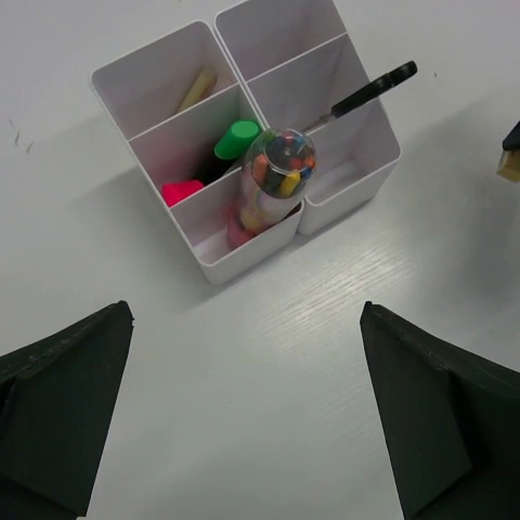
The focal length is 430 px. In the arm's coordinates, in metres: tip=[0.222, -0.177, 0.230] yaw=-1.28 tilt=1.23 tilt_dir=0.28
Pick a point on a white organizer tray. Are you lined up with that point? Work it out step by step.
White organizer tray: pixel (285, 73)
Going straight down, the gripper lands at: (250, 374)
Gap right in the image: about 0.028 m
Gap up in the image: about 0.216 m
Image right, in the arm's axes = (cos(yaw), sin(yaw)) = (cos(-1.28), sin(-1.28)) = (0.287, -0.958)
Image up, in the arm's axes = (-sin(yaw), cos(yaw)) = (0.958, 0.287)
Move = gap right * image right + gap up * image up = 0.028 * (0.287, -0.958) + 0.216 * (0.958, 0.287) = (0.215, 0.035) m
Goal = tip + move = (0.222, -0.177) + (0.215, 0.035) = (0.437, -0.142) m
Length of the move = sqrt(0.215^2 + 0.035^2) = 0.218 m
Lined up (within 0.02 m)? 0.218 >= 0.02, so no
